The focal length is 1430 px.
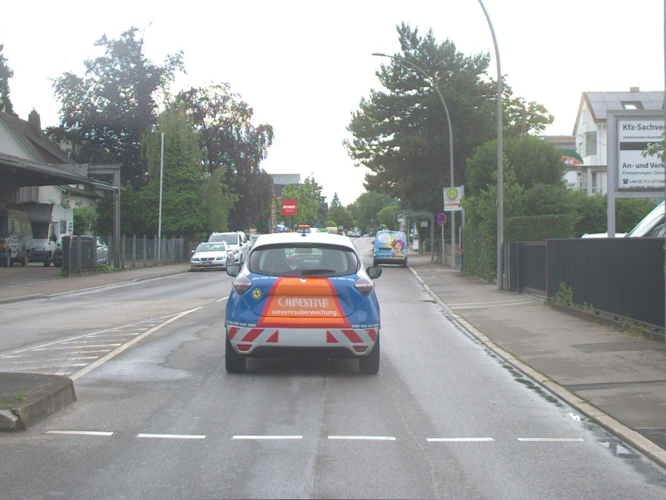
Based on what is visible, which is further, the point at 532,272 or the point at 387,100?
the point at 387,100

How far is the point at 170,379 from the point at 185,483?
21.1 feet

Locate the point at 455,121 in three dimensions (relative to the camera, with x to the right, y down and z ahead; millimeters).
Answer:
(6728, -7048, 78666)

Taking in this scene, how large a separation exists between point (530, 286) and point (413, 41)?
4100 centimetres

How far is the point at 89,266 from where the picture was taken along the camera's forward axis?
53.9 metres

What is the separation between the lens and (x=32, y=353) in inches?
742

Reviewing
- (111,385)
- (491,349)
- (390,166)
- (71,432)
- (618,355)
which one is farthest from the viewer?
(390,166)

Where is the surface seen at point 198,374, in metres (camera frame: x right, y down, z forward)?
(-1.51, 1.39, 16.02)

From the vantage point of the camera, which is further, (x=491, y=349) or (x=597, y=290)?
(x=597, y=290)

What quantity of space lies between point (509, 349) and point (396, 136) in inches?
2209

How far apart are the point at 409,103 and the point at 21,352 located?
57.0 m

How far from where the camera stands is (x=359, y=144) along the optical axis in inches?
3095

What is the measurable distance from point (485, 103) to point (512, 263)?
40.1 meters

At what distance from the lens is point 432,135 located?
7608 centimetres

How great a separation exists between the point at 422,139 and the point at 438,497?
65569mm

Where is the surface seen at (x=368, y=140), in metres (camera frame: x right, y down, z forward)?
(1.96, -5.98, 78.42)

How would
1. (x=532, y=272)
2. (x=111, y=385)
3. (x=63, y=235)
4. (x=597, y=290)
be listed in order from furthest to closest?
(x=63, y=235), (x=532, y=272), (x=597, y=290), (x=111, y=385)

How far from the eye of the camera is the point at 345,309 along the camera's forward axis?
48.6 feet

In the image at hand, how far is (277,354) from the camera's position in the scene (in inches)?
578

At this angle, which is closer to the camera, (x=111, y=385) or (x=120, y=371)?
(x=111, y=385)

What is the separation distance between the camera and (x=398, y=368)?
688 inches

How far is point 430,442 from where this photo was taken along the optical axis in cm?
1103

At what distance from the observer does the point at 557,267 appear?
107 feet
